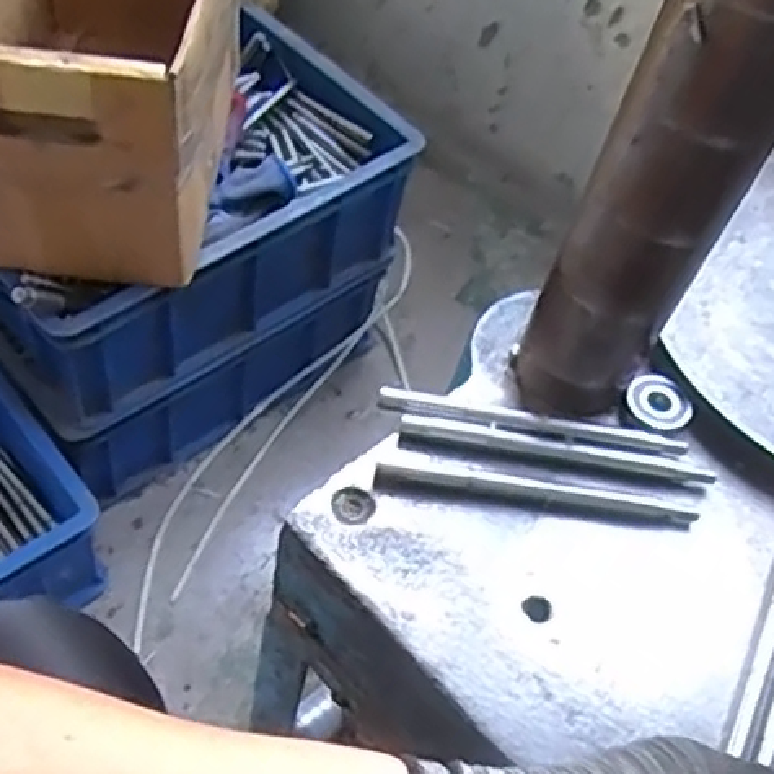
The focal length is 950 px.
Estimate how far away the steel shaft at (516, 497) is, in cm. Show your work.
Endpoints: (375, 471), (697, 518)
True span: about 16.7 cm
Apparent span = sqrt((697 - 375)^2 + (518 - 471)^2) = 325 px
Depth = focal length * true span / apparent span = 950 * 16.7 / 325 = 48.8 cm
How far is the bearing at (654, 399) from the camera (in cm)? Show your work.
Endpoints: (624, 404), (692, 404)
True span: about 3.7 cm
Apparent span = 692 - 624 = 68 px
Depth = focal length * true span / apparent span = 950 * 3.7 / 68 = 51.7 cm
